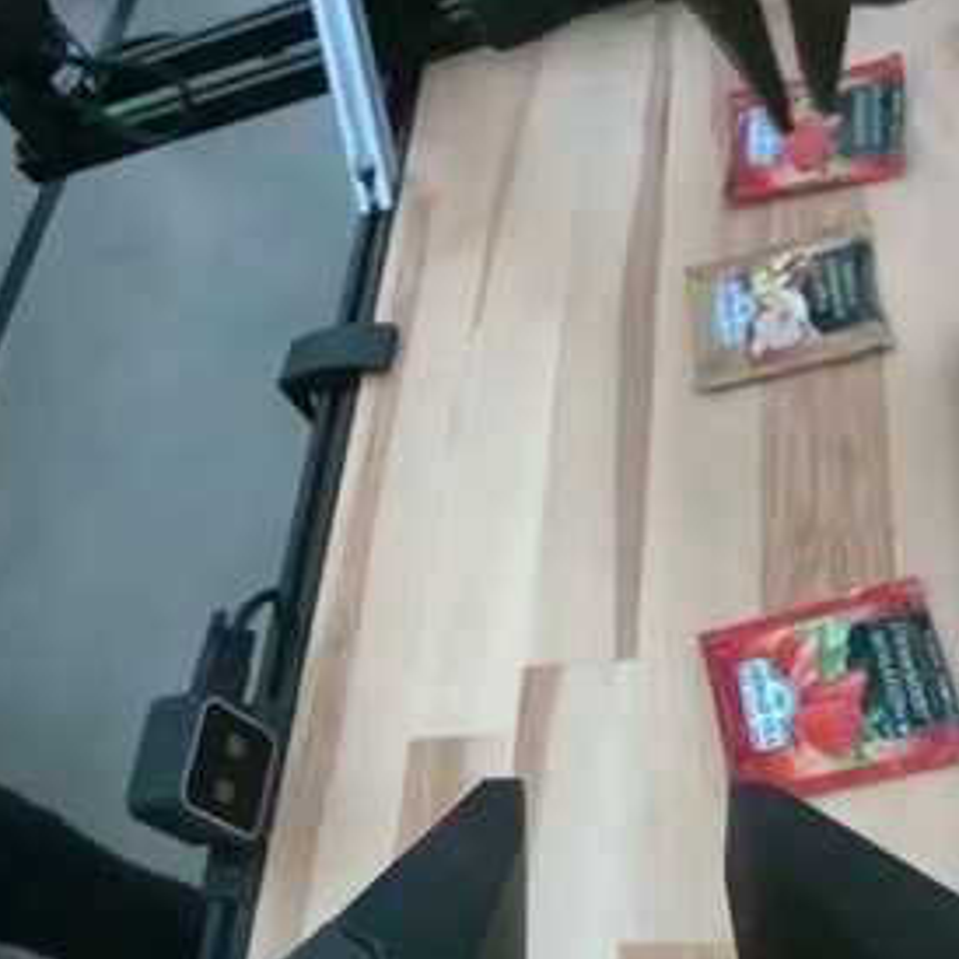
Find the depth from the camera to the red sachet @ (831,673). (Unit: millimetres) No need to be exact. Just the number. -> 372
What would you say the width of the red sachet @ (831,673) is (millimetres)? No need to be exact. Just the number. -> 73
